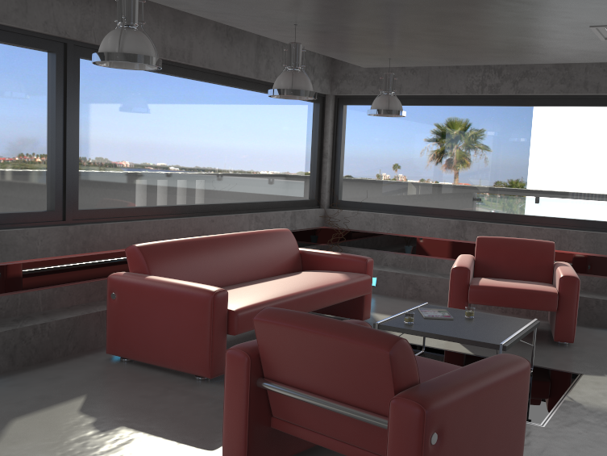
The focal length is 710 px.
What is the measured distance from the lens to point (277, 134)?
8664 mm

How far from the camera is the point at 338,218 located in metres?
9.44

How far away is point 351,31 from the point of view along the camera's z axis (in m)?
5.82

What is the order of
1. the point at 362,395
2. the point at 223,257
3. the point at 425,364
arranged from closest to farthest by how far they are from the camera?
the point at 362,395 → the point at 425,364 → the point at 223,257

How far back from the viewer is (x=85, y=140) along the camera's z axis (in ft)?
20.1

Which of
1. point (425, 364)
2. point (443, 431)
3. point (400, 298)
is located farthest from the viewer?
point (400, 298)

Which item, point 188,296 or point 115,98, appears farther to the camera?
point 115,98

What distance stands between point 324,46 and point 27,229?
10.0 ft

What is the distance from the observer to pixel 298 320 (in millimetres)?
3258

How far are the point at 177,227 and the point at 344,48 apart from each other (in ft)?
7.66

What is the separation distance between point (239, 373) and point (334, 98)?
6.53 m

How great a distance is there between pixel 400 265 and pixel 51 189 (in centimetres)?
461

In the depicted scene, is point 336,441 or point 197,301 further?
point 197,301

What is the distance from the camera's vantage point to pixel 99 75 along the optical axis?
20.4ft

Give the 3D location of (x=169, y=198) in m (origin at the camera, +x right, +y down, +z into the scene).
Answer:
(-1.32, -0.29, 7.11)

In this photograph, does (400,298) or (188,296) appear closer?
(188,296)

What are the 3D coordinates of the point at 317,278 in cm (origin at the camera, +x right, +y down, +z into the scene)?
(13, 46, 660)

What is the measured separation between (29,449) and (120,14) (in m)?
2.43

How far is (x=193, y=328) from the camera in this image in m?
5.04

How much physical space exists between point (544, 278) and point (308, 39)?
3379 mm

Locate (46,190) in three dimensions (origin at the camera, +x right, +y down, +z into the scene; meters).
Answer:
(-2.08, -0.30, 5.83)

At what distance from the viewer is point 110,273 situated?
6303mm

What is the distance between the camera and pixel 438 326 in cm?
526
